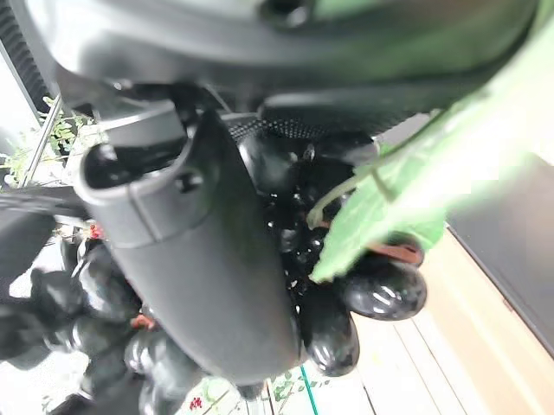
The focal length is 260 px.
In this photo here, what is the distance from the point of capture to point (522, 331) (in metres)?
0.34

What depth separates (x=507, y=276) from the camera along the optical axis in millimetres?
384

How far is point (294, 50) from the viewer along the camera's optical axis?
1.70 inches

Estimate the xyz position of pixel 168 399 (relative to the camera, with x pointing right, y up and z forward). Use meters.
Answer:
(-0.043, -0.076, 0.107)

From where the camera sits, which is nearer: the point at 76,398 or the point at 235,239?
the point at 235,239

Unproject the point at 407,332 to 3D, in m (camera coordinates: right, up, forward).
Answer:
(0.293, -0.255, 0.563)

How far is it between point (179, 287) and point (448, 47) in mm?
71

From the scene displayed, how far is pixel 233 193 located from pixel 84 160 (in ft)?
0.10

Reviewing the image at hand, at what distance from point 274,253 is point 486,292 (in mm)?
438

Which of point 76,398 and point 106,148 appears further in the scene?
point 76,398

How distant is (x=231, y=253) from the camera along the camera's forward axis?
6.2cm

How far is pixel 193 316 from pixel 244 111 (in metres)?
0.05

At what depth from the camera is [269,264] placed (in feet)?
0.24

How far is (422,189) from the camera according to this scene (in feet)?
0.18

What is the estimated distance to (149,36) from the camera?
0.04 m

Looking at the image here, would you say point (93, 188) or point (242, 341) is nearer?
point (93, 188)

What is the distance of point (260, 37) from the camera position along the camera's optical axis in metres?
0.04
